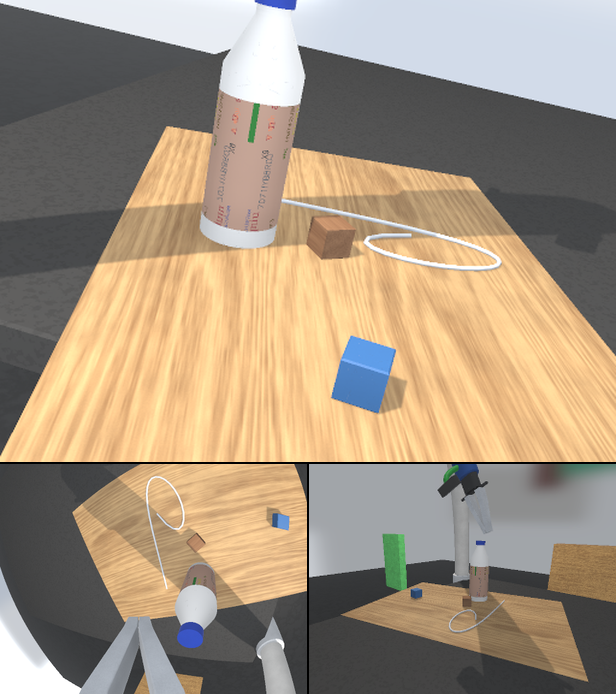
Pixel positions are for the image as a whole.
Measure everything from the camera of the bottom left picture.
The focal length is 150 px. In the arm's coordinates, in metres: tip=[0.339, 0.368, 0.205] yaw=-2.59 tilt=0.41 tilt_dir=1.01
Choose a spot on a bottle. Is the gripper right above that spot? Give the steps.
Bottle: pixel (195, 604)
Where the gripper would land: (180, 561)
Error right in the picture: about 0.048 m
Error up in the picture: about -0.005 m
Picture right, in the arm's axes = (cos(yaw), sin(yaw)) = (cos(-2.59), sin(-2.59)) = (-0.852, -0.524)
Picture up, in the arm's axes = (-sin(yaw), cos(yaw)) = (0.524, -0.852)
Move = error right * picture right + error up * picture up = 0.048 * (-0.852, -0.524) + (-0.005) * (0.524, -0.852) = (-0.044, -0.021) m
Goal = tip + move = (0.339, 0.368) + (-0.044, -0.021) = (0.295, 0.347) m
Length of the move = sqrt((-0.044)^2 + (-0.021)^2) = 0.049 m
Lined up (within 0.02 m)? 0.049 >= 0.02, so no
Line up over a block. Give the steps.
Block: pixel (195, 542)
Where the gripper would land: (180, 561)
Error right in the picture: about 0.033 m
Error up in the picture: about 0.049 m
Picture right, in the arm's axes = (cos(yaw), sin(yaw)) = (cos(-2.59), sin(-2.59)) = (-0.852, -0.524)
Picture up, in the arm's axes = (-sin(yaw), cos(yaw)) = (0.524, -0.852)
Move = error right * picture right + error up * picture up = 0.033 * (-0.852, -0.524) + 0.049 * (0.524, -0.852) = (-0.002, -0.059) m
Goal = tip + move = (0.339, 0.368) + (-0.002, -0.059) = (0.337, 0.309) m
Length of the move = sqrt((-0.002)^2 + (-0.059)^2) = 0.059 m
Lined up already (within 0.02 m)? 0.059 >= 0.02, so no
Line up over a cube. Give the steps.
Cube: pixel (280, 521)
Where the gripper would land: (180, 561)
Error right in the picture: about 0.197 m
Error up in the picture: about 0.118 m
Picture right, in the arm's axes = (cos(yaw), sin(yaw)) = (cos(-2.59), sin(-2.59)) = (-0.852, -0.524)
Picture up, in the arm's axes = (-sin(yaw), cos(yaw)) = (0.524, -0.852)
Move = error right * picture right + error up * picture up = 0.197 * (-0.852, -0.524) + 0.118 * (0.524, -0.852) = (-0.106, -0.204) m
Goal = tip + move = (0.339, 0.368) + (-0.106, -0.204) = (0.233, 0.164) m
Length of the move = sqrt((-0.106)^2 + (-0.204)^2) = 0.230 m
Lined up already (within 0.02 m)? 0.230 >= 0.02, so no
